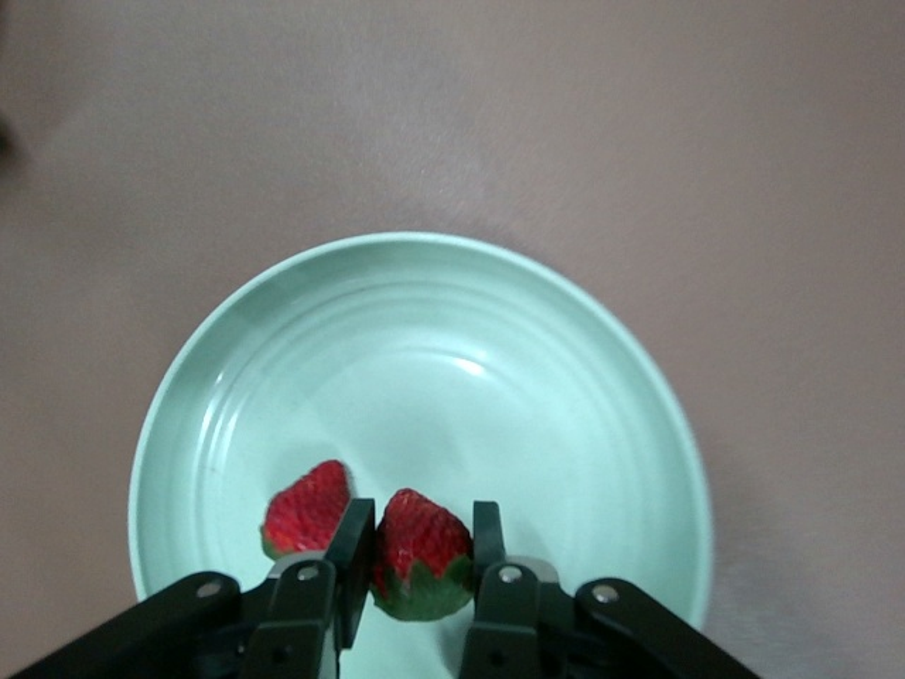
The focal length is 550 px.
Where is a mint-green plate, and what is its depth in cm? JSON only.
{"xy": [434, 361], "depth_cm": 20.4}
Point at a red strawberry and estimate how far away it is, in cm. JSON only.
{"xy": [422, 569], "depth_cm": 13.6}
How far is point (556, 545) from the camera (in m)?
0.195
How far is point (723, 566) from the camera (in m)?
0.193
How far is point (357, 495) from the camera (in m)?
0.206
